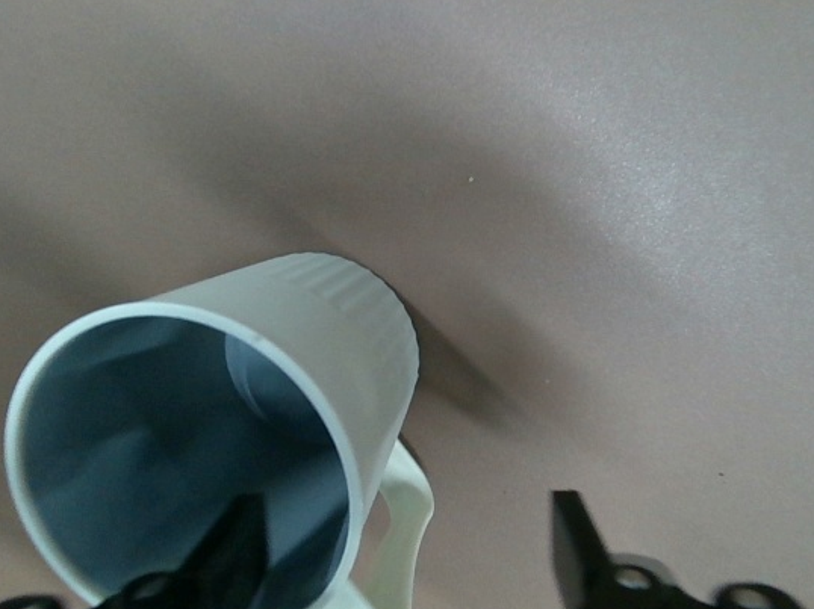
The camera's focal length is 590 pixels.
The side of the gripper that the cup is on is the left.
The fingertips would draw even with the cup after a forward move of 59 mm.
